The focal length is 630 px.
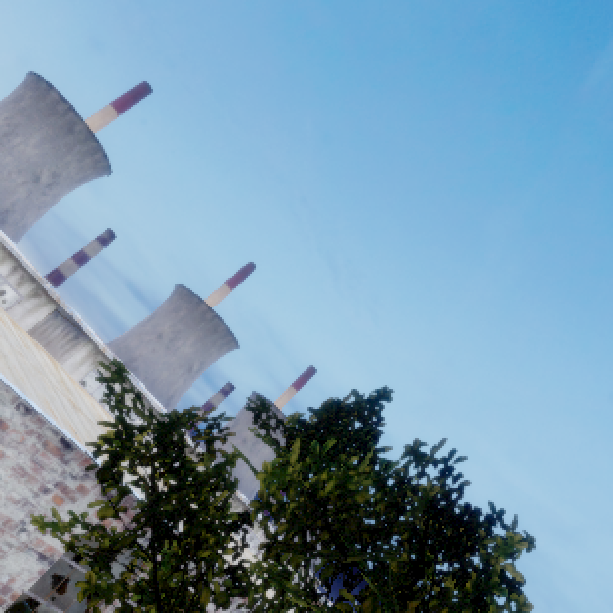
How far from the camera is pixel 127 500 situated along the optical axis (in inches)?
464

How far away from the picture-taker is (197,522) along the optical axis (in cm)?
761

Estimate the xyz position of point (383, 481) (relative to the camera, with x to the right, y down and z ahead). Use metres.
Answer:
(0.97, 2.17, 7.60)

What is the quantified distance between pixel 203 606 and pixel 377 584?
192cm

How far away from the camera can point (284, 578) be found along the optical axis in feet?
23.4

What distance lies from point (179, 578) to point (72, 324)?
3028cm

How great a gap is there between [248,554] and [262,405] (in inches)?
607

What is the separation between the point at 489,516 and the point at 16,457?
7382mm

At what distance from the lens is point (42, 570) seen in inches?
437

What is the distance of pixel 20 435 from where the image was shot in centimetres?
1020

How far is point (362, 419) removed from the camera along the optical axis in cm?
796

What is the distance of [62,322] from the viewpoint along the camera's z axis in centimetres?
3741

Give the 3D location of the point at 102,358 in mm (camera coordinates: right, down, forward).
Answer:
(-10865, 2988, 35546)

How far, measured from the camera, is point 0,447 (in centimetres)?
1007

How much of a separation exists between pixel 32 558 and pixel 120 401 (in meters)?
5.14

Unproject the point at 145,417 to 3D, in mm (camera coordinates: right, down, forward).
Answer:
(-1676, 1219, 6904)

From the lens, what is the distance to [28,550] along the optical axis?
10.8 m
